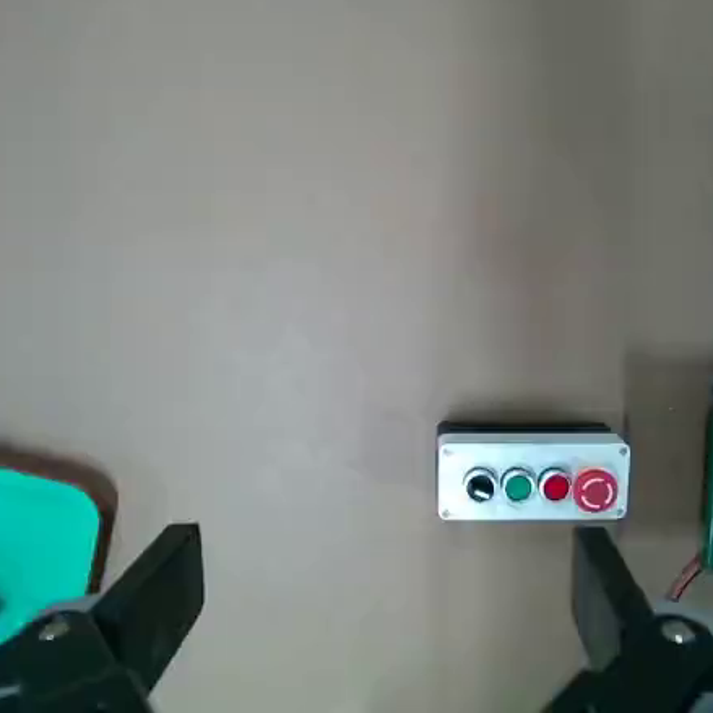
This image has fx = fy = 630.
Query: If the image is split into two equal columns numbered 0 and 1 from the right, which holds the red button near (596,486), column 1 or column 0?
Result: column 0
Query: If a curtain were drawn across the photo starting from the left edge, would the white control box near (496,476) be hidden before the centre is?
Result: no
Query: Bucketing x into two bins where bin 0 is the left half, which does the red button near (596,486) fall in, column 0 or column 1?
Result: column 1
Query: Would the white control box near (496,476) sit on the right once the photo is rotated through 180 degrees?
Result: no
